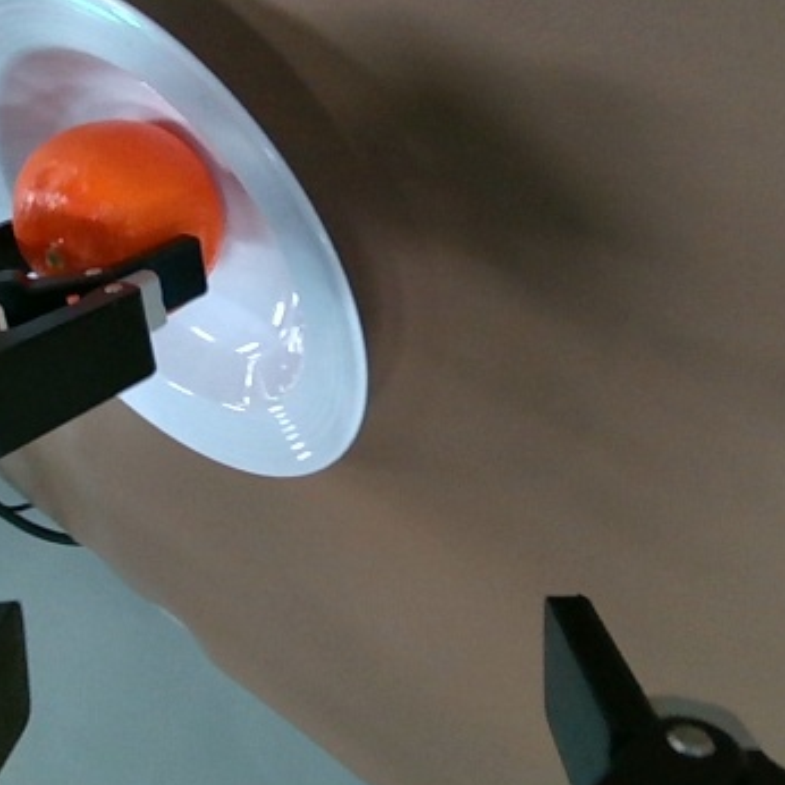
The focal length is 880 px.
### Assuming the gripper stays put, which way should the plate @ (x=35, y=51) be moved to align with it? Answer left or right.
right

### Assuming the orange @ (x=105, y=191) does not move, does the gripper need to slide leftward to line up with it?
Yep.

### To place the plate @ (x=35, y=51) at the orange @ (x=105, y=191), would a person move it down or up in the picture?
down

